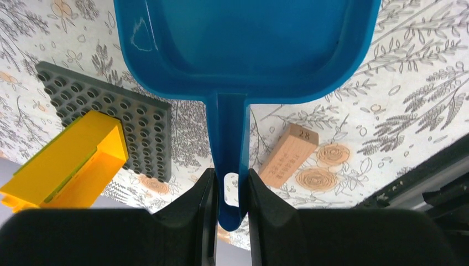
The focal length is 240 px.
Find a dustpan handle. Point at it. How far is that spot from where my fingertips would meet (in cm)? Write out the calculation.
Where the fingertips would meet: at (232, 165), depth ≈ 14.9 cm
Dustpan handle: at (227, 105), depth ≈ 11.8 cm
Forward = object depth − fingertip depth = 11.8 − 14.9 = -3.1 cm
Right of the fingertips ≈ -0.2 cm
Down from the fingertips ≈ -3.4 cm
Straight-line distance = √(forward² + right² + down²) = √((-3.1)² + (-0.2)² + (-3.4)²) = 4.6 cm
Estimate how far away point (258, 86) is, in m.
0.120
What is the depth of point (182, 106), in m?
0.213
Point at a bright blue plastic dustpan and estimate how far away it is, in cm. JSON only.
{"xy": [232, 54], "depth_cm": 12.6}
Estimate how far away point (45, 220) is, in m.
0.032
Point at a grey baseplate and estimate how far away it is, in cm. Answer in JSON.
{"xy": [78, 93], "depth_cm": 22.3}
